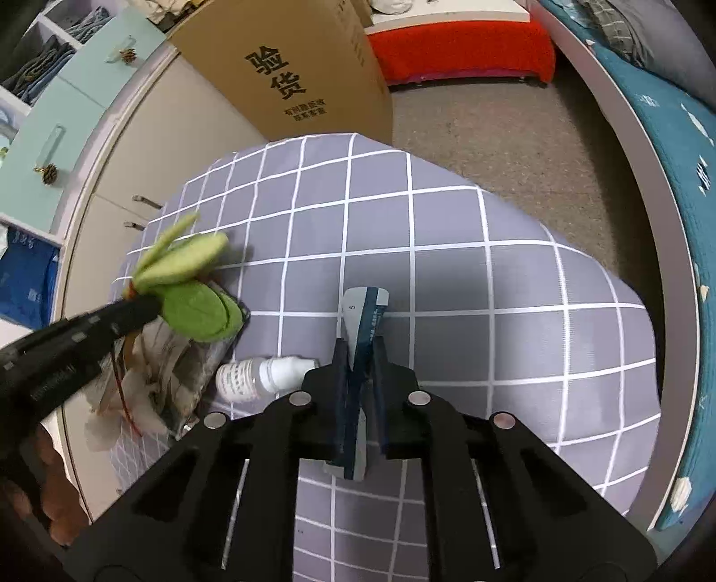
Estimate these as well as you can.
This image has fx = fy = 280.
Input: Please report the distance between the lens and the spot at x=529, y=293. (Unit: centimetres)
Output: The distance between the lens and the spot at x=529, y=293 is 11.2 cm.
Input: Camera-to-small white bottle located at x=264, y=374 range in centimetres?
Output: Along the camera's viewing axis, the small white bottle located at x=264, y=374 is 13.3 cm out.
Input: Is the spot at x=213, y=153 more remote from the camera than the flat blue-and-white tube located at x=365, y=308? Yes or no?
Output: Yes
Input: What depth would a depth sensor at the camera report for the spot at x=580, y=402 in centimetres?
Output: Relative to the camera, the spot at x=580, y=402 sits at a depth of 8.8 cm.
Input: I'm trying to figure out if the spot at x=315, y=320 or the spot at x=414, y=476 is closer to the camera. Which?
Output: Of the spot at x=315, y=320 and the spot at x=414, y=476, the shallower in depth is the spot at x=414, y=476.
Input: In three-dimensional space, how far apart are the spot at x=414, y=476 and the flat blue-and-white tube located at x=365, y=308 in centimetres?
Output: The spot at x=414, y=476 and the flat blue-and-white tube located at x=365, y=308 sit about 9.0 cm from each other.
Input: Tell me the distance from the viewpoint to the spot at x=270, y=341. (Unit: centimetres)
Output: The range from the camera to the spot at x=270, y=341 is 15.6 cm.
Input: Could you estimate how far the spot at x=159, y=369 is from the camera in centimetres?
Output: The camera sees the spot at x=159, y=369 at a depth of 15.0 cm.
